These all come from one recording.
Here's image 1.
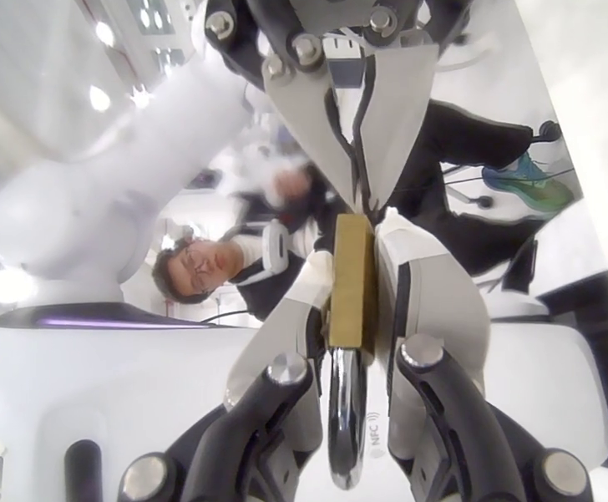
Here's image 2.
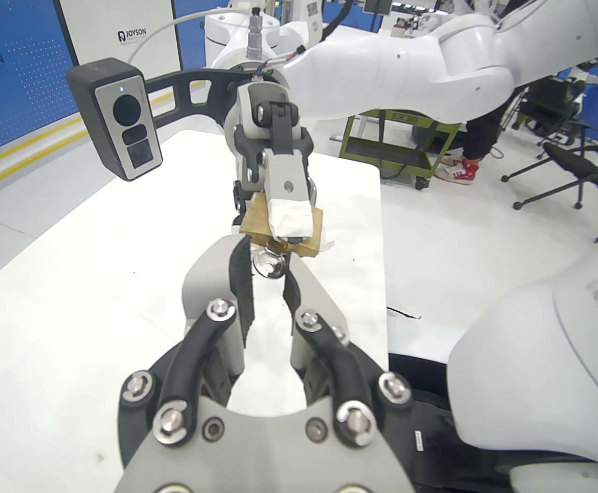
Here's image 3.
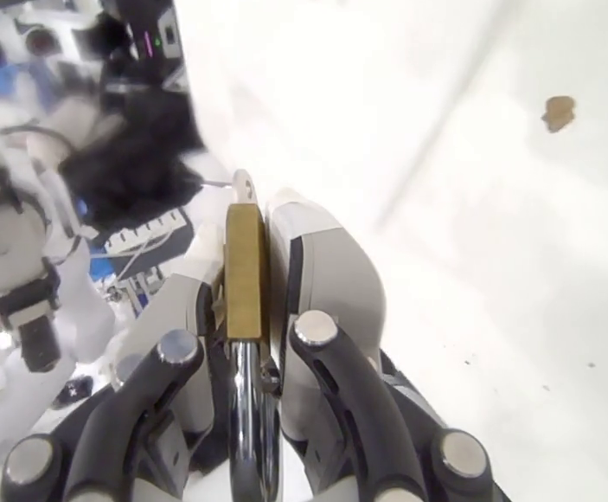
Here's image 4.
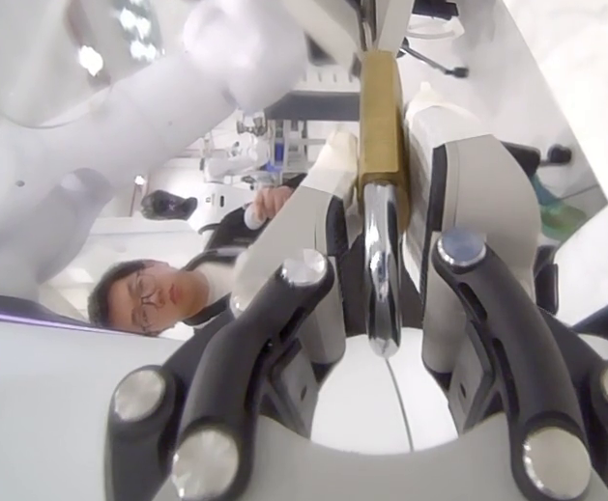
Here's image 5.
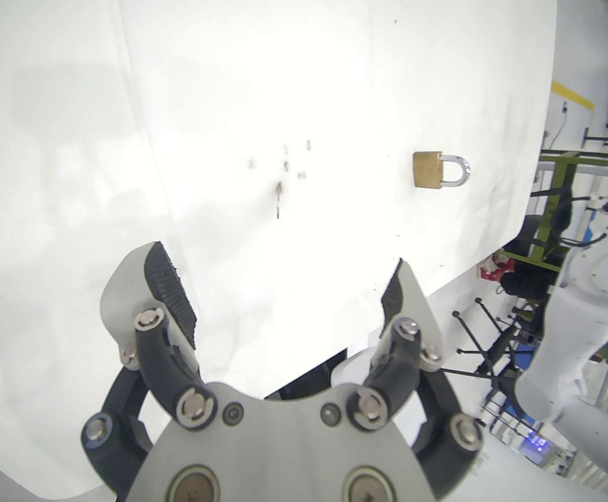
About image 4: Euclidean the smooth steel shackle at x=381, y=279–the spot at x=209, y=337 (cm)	3.4
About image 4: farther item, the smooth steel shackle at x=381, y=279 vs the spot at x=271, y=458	smooth steel shackle at x=381, y=279
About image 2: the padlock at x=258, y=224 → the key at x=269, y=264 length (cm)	2.4
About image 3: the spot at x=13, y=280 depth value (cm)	25.9
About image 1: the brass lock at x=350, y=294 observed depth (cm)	9.6
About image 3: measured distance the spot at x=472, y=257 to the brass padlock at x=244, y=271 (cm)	17.0
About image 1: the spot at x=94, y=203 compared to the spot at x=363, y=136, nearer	spot at x=363, y=136
